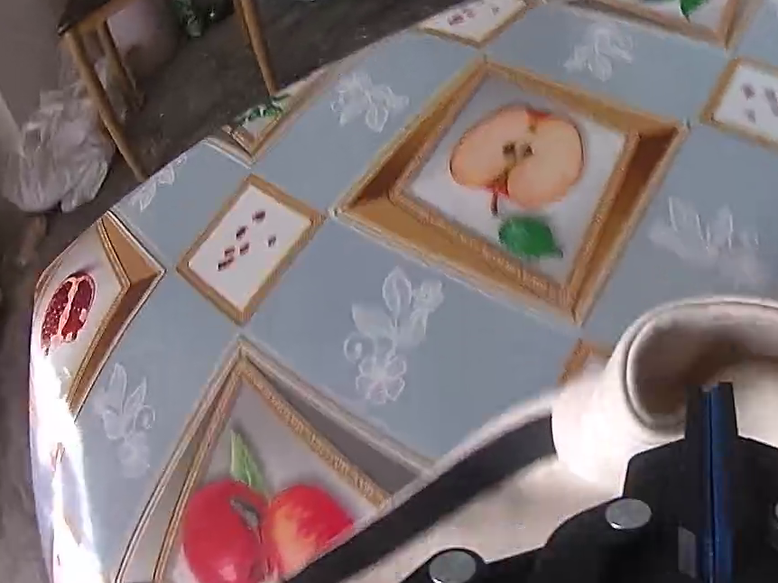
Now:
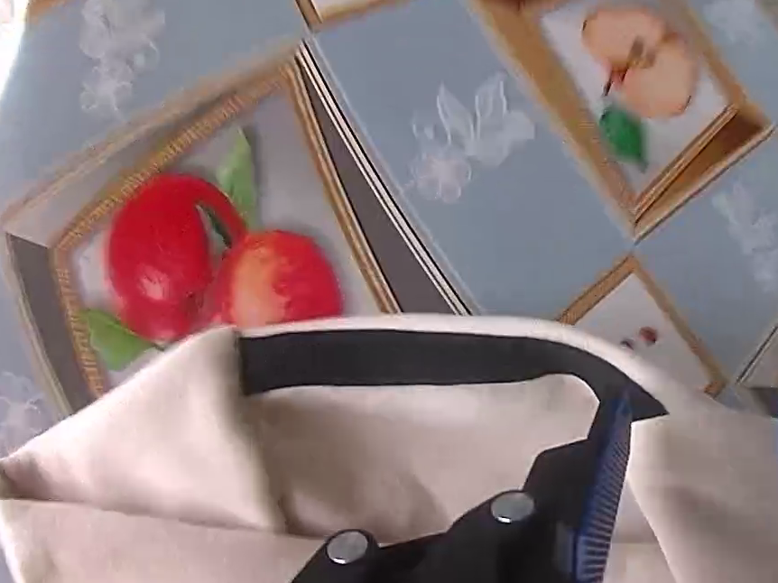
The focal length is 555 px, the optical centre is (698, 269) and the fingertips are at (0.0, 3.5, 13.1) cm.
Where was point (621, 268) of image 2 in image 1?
[576, 358]
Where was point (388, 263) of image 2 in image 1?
[371, 468]
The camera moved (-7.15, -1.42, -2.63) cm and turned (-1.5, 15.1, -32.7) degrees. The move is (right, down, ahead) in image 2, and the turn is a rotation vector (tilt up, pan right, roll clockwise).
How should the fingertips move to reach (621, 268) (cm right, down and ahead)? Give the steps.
Same point in image 1: (576, 358)
Lens distortion: small
Corrected for the turn = (576, 358) rotated by (1.5, -15.1, 32.7) degrees = (389, 221)
Parallax in x = 389 - 621 = -232 px
Pixels from centre = 389 - 698 = -309 px
Depth = (focal length * move right - pixels from centre * move ahead) / parallax = (555 * (-7.15) - (-309) * (-2.63)) / (-232) = (-3968.25 - 812.67) / (-232) = -4780.92 / (-232) = 20.6 cm
Right of the camera = (x - centre x) * depth / focal length = (621 - 698) * 20.6 / 555 = -2.9 cm
Down from the camera = (y - centre y) * depth / focal length = (268 - 269) * 20.6 / 555 = 0.0 cm
From the fingertips = (right, down, depth) - fingertips = (-2.9, 0.0, 20.6) - (0.0, 3.5, 13.1) = (-2.9, -3.5, 7.5) cm
Would closing now pinch that exact spot? no
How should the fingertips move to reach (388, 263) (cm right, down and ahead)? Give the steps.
Same point in image 1: (371, 468)
Lens distortion: too large to triangulate
Depth by eye: about 14.4 cm
Right of the camera: about -9.0 cm
Down from the camera: about -0.2 cm
From the fingertips = (right, down, depth) - fingertips = (-9.0, -0.2, 14.4) - (0.0, 3.5, 13.1) = (-9.0, -3.7, 1.3) cm
Would closing now pinch that exact spot? no
